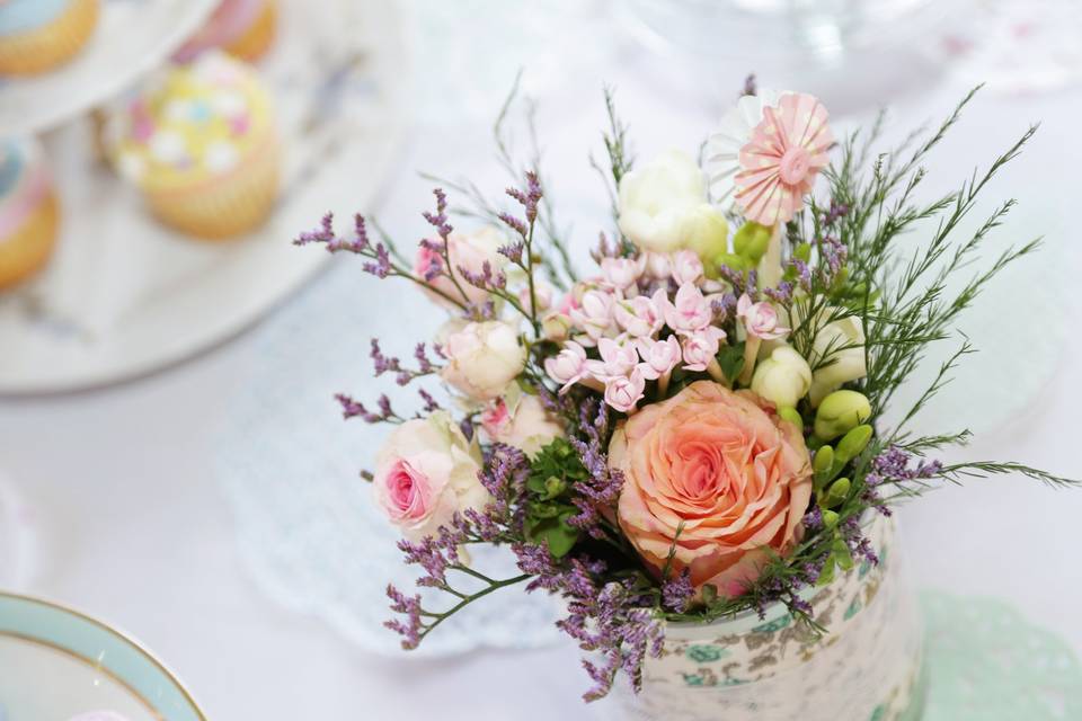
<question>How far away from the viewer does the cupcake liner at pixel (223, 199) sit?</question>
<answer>By my estimate, the cupcake liner at pixel (223, 199) is 73 centimeters from the camera.</answer>
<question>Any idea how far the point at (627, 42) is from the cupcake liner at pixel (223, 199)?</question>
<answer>The distance separating the point at (627, 42) and the cupcake liner at pixel (223, 199) is roughly 19 centimeters.</answer>
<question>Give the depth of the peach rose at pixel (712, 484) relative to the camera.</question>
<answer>In this image, the depth of the peach rose at pixel (712, 484) is roughly 44 centimeters.</answer>
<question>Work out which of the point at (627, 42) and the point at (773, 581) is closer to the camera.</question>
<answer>Out of the point at (627, 42) and the point at (773, 581), closest to the camera is the point at (773, 581).</answer>
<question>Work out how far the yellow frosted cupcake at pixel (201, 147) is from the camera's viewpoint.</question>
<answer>The distance from the camera to the yellow frosted cupcake at pixel (201, 147) is 71 centimeters.</answer>
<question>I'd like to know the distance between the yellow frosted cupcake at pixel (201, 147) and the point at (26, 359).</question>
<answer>Measured point to point, the yellow frosted cupcake at pixel (201, 147) and the point at (26, 359) are 11 centimeters apart.</answer>
